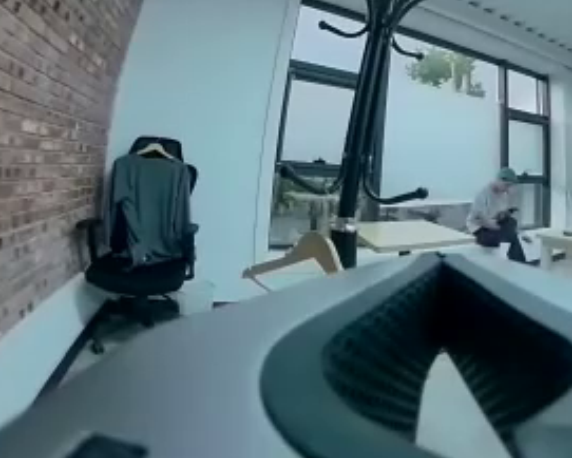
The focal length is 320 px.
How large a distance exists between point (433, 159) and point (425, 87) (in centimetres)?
77.1

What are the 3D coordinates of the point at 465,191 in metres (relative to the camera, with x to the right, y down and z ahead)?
(1.879, -0.318, 3.106)

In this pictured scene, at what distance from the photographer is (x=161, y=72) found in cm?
220.2

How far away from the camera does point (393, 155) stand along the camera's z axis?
2.88m

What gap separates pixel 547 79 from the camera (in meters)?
2.99

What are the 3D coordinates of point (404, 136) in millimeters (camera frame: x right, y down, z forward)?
(1088, -858, 2858)

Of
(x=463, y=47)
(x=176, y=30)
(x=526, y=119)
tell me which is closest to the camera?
(x=176, y=30)

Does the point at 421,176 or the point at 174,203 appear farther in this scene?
the point at 421,176

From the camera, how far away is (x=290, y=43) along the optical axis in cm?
229.9

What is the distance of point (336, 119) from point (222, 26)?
123.6 cm

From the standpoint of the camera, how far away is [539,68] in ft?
9.37

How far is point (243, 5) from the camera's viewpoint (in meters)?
2.18

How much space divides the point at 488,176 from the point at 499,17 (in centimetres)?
191.6

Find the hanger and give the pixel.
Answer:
(296, 256)

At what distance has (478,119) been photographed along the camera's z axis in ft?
9.75

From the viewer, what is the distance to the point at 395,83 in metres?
2.75

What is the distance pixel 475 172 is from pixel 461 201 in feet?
1.31

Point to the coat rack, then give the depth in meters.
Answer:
[374,100], 0.546 meters

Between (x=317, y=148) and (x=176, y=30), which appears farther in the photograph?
(x=317, y=148)
